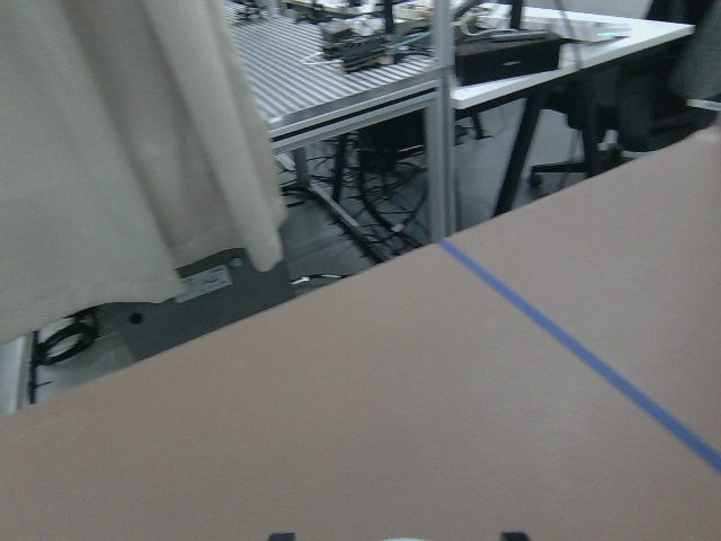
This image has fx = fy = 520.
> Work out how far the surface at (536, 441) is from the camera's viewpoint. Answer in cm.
Approximately 31.3 centimetres.
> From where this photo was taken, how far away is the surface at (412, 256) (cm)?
Approximately 50.7 centimetres.
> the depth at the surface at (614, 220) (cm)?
Approximately 48.9 centimetres.
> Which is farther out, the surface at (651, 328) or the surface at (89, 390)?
The surface at (89, 390).
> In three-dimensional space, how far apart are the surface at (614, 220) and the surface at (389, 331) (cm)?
Approximately 24.5 centimetres.
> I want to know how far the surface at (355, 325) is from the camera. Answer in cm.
Approximately 43.3 centimetres.
